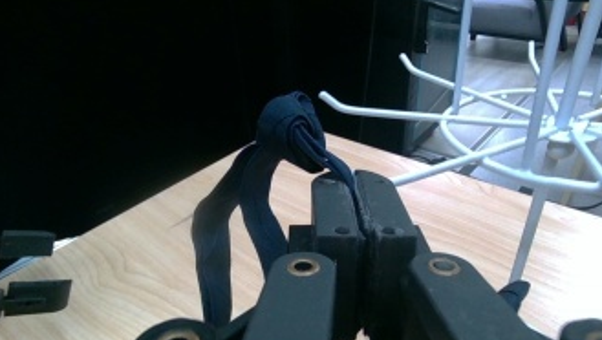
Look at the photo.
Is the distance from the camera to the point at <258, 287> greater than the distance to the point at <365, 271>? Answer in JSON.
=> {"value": true}
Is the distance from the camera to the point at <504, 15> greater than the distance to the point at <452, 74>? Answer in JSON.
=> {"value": true}
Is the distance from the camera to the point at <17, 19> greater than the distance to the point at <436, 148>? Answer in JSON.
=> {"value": false}
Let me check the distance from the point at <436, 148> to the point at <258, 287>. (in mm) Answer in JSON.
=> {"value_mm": 1681}
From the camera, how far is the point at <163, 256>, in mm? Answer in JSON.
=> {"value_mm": 407}
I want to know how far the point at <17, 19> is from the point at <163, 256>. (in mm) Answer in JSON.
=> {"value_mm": 757}
